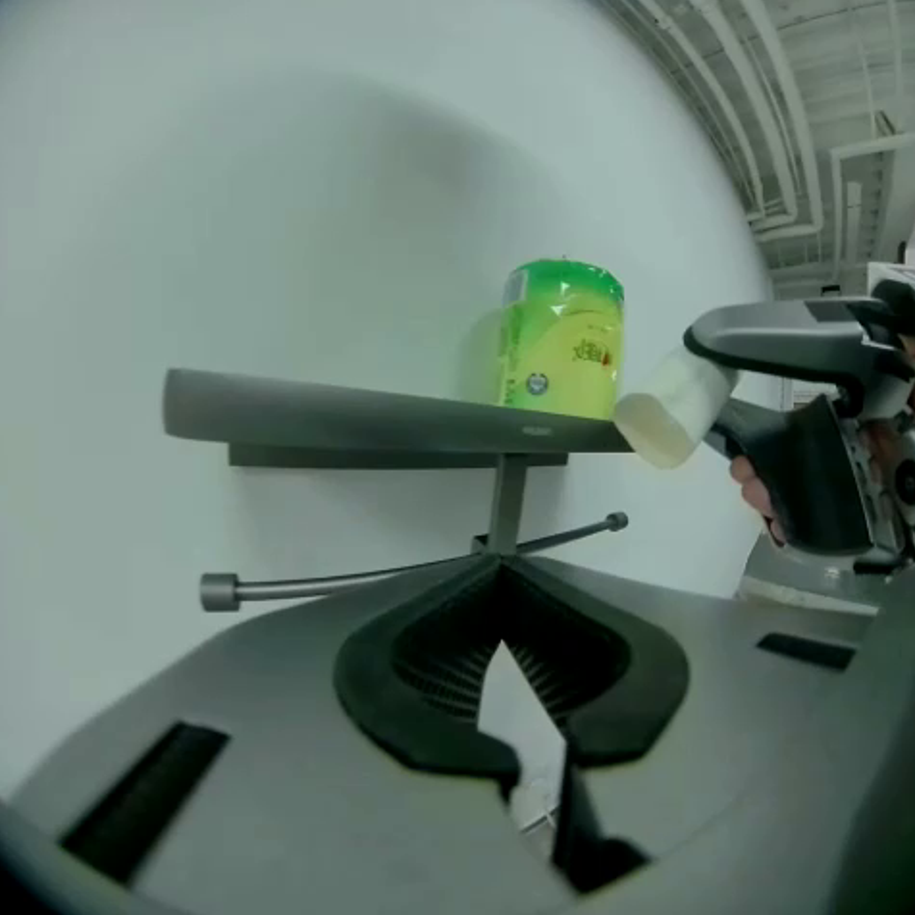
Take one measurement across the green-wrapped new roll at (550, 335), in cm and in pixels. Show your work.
Real size ≈ 7.8 cm
Edges: (501, 331), (620, 342)
Size in pixels = √((620 - 501)² + (342 - 331)²) = 120 px
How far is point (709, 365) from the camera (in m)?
0.120
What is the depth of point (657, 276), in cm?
37.8
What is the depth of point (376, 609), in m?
0.064
